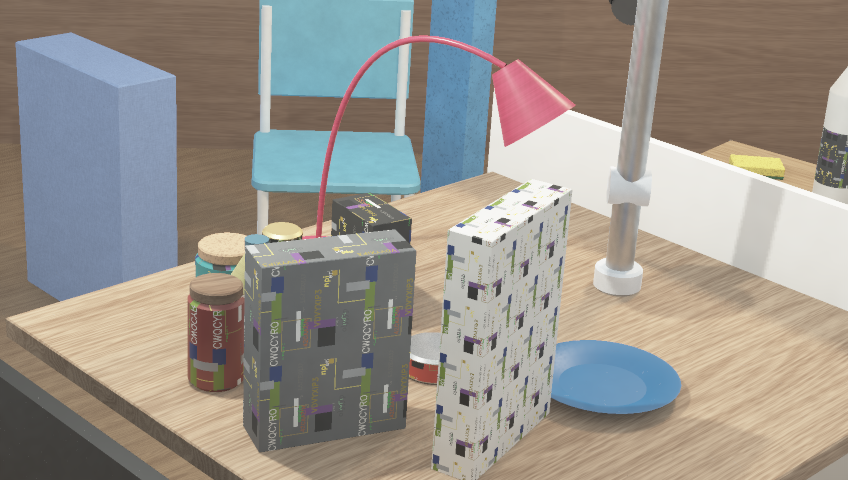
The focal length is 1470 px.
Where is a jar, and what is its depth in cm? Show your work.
Position in the image: (215, 332)
Edges: (215, 273), (215, 391)
Apparent size = 391 - 273 = 118 px
Real size: about 14.3 cm
Depth = focal length * real size / apparent size = 1470 * 14.3 / 118 = 178.1 cm
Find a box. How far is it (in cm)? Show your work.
Position in the image: (327, 338)
Edges: (328, 440), (330, 236)
Apparent size = sqrt((330 - 328)^2 + (440 - 236)^2) = 204 px
Real size: about 23.9 cm
Depth = focal length * real size / apparent size = 1470 * 23.9 / 204 = 172.2 cm
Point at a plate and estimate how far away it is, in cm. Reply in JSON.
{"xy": [612, 377], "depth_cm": 188.0}
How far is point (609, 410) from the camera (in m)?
1.779
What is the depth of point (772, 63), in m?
5.394
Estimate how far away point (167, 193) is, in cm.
384.7
